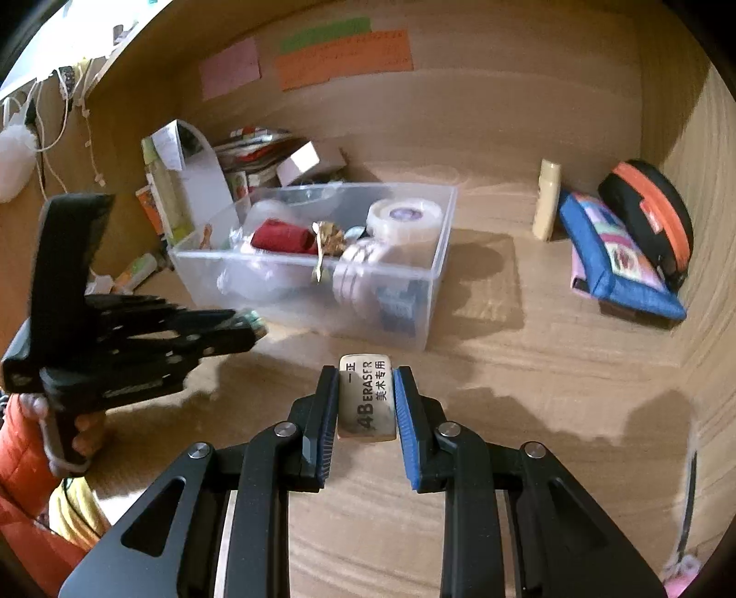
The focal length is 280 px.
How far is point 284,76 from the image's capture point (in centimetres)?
31.5

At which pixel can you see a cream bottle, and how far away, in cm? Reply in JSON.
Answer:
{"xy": [548, 205], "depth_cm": 26.8}

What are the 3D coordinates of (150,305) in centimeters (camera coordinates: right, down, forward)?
(-15.9, 0.0, 16.9)

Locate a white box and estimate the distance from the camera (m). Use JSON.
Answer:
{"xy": [299, 166], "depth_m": 0.338}

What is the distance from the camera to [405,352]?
0.686 ft

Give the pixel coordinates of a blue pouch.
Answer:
(617,258)

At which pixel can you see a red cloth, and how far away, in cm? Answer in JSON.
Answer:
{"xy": [281, 237], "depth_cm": 21.1}

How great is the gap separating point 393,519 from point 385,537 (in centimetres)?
1.2

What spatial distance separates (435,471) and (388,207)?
0.229 m

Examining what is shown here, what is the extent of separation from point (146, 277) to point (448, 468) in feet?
1.617

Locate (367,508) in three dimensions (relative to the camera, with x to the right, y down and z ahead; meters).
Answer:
(0.002, 0.110, 0.126)

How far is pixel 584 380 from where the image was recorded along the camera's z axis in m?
0.158

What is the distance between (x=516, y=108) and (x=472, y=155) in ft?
0.304

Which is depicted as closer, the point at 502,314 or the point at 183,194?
the point at 502,314

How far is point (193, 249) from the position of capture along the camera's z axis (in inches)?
10.25

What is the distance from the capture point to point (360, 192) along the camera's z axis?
301 mm

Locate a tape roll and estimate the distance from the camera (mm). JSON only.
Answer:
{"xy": [405, 219], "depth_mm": 231}

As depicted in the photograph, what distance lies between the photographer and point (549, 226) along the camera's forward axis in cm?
28.4

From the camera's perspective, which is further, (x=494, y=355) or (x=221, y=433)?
(x=494, y=355)

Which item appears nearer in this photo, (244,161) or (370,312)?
(370,312)

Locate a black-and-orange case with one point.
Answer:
(653,216)

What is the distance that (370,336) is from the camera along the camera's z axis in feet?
0.713

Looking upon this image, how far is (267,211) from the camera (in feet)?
0.982
